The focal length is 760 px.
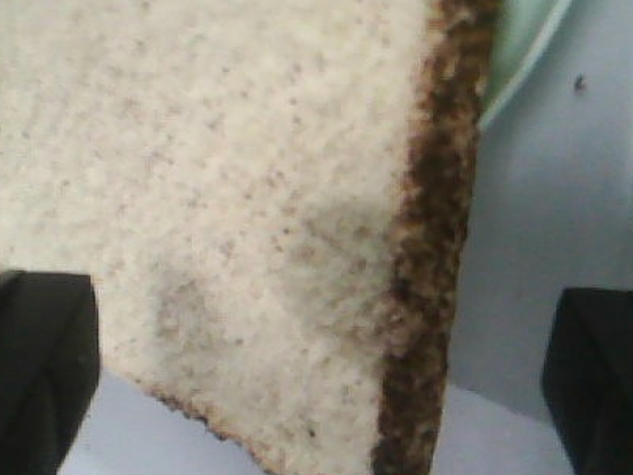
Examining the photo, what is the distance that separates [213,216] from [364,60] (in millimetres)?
46

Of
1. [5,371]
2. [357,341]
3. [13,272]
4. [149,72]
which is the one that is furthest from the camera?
[149,72]

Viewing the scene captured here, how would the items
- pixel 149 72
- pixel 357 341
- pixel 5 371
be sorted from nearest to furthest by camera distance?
pixel 5 371 → pixel 357 341 → pixel 149 72

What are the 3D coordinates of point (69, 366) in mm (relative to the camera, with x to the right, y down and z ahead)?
(-30, 16, 97)

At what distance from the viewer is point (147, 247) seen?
0.162 m

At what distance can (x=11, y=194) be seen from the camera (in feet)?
0.621

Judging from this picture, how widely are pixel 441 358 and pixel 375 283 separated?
0.019m

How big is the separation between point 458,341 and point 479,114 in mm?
60

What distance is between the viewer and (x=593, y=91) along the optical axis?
132mm

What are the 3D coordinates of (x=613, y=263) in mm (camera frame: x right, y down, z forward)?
(53, 5, 139)

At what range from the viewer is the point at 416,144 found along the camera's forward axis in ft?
0.382

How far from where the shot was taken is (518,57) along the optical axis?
0.125 m

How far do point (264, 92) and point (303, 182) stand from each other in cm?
1.8

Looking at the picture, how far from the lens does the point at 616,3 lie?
12.5 centimetres

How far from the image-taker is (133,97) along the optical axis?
15.7 centimetres

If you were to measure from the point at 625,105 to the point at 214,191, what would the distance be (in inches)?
2.98

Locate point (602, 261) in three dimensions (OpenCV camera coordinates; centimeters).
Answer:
(5.2, 0.4, 14.0)

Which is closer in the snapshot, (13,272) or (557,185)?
(13,272)

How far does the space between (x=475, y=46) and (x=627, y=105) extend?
0.034 m

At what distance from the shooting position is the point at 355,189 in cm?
12.4

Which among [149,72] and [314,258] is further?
[149,72]

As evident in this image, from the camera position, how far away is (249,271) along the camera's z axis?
0.471 ft

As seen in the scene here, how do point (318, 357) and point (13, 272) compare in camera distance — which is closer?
point (13, 272)
